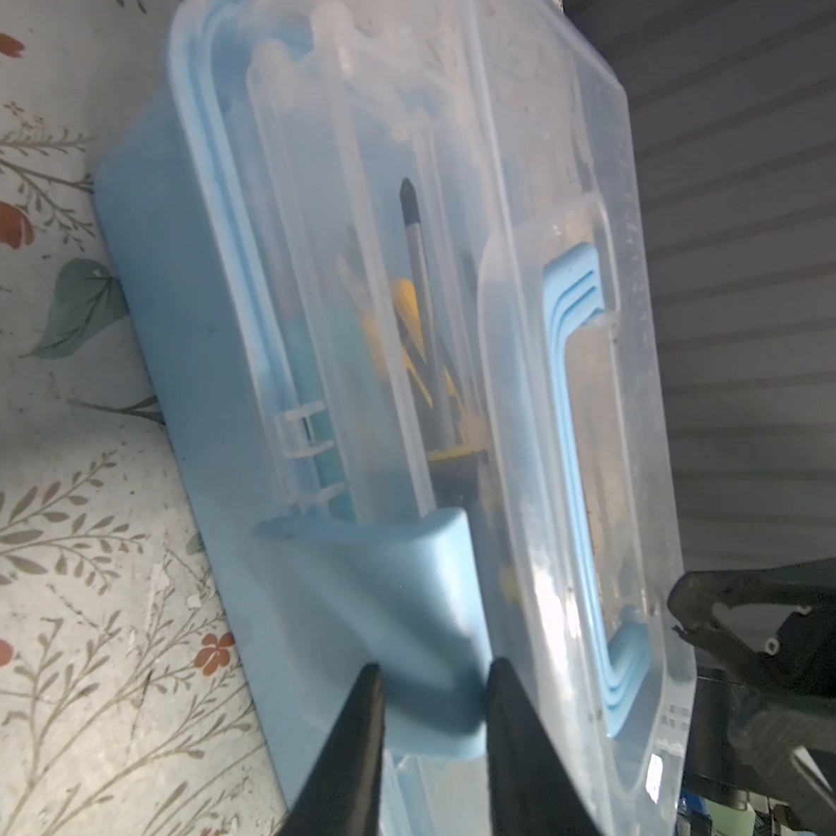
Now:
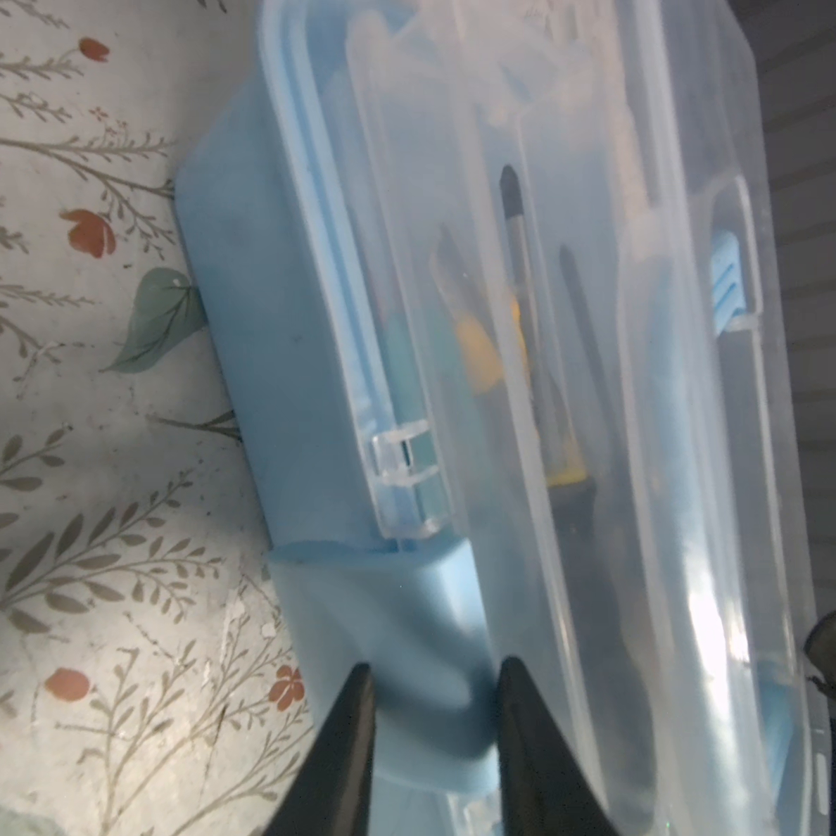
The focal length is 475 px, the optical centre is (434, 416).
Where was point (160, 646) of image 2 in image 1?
[85, 616]
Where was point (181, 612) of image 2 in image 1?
[105, 585]
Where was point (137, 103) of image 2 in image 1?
[54, 99]
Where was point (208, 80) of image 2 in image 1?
[127, 79]
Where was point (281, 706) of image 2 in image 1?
[206, 671]
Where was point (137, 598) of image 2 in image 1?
[60, 571]
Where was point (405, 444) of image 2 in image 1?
[305, 421]
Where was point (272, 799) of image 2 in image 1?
[198, 757]
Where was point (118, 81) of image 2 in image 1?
[34, 77]
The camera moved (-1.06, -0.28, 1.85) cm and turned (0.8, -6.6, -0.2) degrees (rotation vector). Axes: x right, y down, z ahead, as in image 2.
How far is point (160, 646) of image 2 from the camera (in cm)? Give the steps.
Match in image 1: (85, 616)
Lens distortion: small, but non-square pixels can throw off triangulation
Estimated depth ≈ 12.8 cm
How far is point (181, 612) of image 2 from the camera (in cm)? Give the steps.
Match in image 1: (105, 585)
Lens distortion: small, but non-square pixels can throw off triangulation
Estimated depth ≈ 13.3 cm
